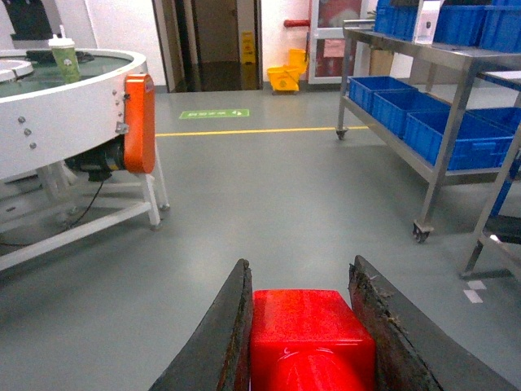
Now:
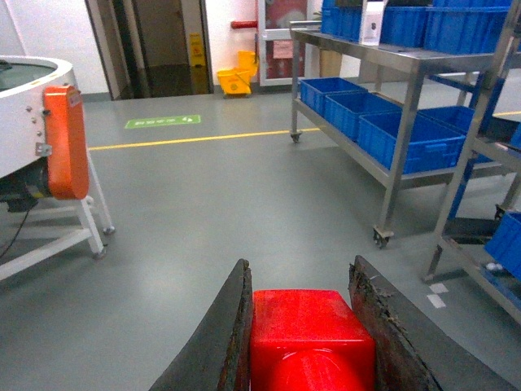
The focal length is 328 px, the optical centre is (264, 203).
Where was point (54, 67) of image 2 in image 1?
[130, 59]
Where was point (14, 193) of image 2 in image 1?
[94, 164]
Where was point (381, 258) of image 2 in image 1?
[418, 253]
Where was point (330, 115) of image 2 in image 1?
[378, 112]
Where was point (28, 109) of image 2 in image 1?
[114, 93]
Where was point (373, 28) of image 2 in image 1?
[427, 26]
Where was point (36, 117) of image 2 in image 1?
[118, 100]
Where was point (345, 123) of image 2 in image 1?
[392, 120]
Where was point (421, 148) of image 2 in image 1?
[468, 146]
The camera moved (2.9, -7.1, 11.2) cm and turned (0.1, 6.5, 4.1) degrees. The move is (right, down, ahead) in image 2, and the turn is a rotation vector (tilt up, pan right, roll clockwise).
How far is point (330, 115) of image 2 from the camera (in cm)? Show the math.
Same point in image 1: (378, 112)
Lens distortion: small
Corrected for the turn = (378, 112) rotated by (-0.1, -6.5, -4.1) degrees = (331, 109)
Parallax in y = 109 - 115 = -6 px, too small to triangulate
Depth ≈ 210.4 cm
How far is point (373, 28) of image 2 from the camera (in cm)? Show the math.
Same point in image 1: (427, 26)
Lens distortion: small
Corrected for the turn = (427, 26) rotated by (-0.1, -6.5, -4.1) degrees = (371, 25)
Parallax in y = 25 - 28 = -3 px, too small to triangulate
Depth ≈ 165.7 cm
